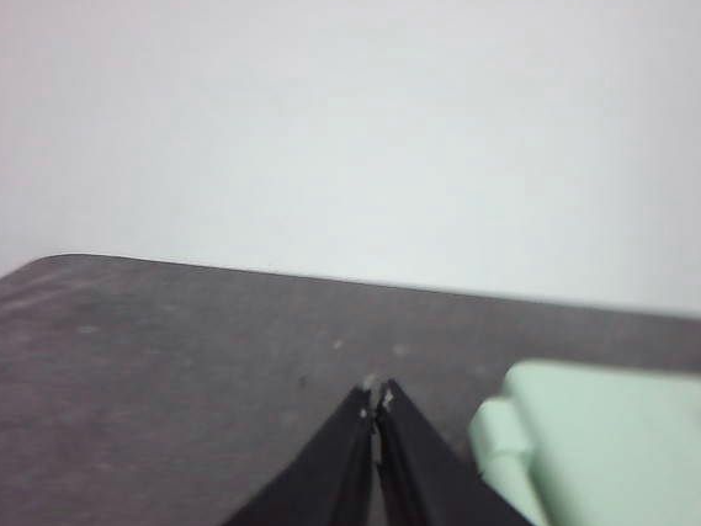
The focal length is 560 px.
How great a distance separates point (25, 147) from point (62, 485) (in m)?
0.502

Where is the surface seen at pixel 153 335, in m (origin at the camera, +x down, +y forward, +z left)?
(0.070, 0.546, 0.188)

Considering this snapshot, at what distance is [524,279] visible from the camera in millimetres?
760

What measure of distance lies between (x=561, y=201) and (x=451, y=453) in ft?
2.287

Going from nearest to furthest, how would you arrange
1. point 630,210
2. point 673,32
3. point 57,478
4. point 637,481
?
point 637,481 < point 57,478 < point 673,32 < point 630,210

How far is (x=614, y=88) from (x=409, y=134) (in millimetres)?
257

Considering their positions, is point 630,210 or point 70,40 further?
point 630,210

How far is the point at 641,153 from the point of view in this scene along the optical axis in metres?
0.704

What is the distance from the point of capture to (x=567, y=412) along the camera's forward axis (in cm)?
31.4

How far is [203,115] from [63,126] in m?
0.169

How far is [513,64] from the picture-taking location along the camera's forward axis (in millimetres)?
671

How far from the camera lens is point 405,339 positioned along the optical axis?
1.952ft

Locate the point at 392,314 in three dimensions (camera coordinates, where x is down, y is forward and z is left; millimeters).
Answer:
(61, 655, -49)

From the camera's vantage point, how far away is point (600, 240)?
742 mm

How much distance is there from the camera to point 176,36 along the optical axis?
0.662 metres

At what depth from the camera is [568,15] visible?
25.71 inches

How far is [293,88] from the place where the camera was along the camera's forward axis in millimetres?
680

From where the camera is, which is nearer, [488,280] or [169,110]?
[169,110]

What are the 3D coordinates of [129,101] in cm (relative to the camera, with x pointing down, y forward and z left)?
(-19.3, 68.6, 26.3)

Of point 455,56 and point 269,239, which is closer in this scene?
point 455,56

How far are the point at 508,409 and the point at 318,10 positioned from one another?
517mm

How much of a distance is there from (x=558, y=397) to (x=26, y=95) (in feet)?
2.227

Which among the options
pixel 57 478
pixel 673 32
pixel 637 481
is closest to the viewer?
pixel 637 481
